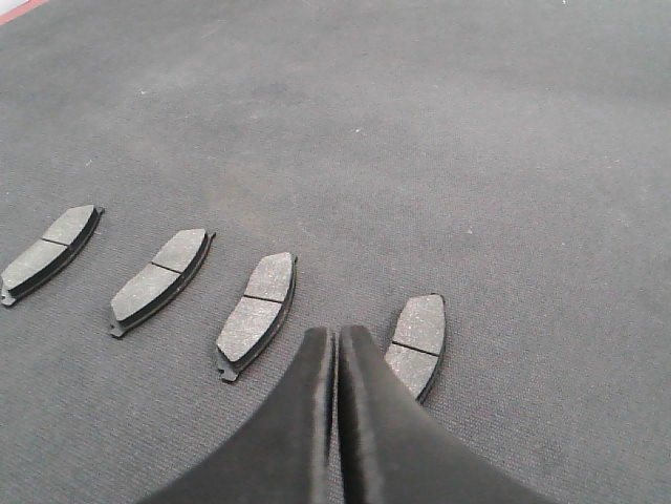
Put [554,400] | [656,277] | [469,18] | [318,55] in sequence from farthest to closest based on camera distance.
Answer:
[469,18], [318,55], [656,277], [554,400]

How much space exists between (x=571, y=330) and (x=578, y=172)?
0.180 metres

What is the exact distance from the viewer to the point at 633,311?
14.35 inches

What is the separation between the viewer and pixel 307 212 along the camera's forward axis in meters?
0.463

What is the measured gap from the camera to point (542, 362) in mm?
341

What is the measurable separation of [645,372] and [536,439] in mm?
88

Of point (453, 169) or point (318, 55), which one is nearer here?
point (453, 169)

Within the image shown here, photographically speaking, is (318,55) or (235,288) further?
(318,55)

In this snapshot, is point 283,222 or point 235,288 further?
point 283,222

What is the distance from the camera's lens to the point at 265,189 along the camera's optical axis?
490 millimetres

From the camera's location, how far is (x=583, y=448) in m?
0.300

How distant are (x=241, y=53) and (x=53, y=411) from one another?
1.667 ft

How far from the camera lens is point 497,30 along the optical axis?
2.280 feet

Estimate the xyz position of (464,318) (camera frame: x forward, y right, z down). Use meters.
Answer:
(0.369, 0.092, 0.060)

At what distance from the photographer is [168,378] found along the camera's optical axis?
0.353 m

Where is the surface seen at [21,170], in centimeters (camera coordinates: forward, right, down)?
(54.0, -32.0, -6.4)

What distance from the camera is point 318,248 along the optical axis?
430 millimetres

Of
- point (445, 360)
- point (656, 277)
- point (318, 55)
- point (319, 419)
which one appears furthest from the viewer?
point (318, 55)

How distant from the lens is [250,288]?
38.9 cm

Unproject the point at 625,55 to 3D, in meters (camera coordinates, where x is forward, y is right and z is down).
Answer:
(0.626, 0.344, -0.211)

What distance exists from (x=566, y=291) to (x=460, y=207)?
11.3cm

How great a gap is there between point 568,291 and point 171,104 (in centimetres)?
47.0

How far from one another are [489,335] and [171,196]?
309 mm
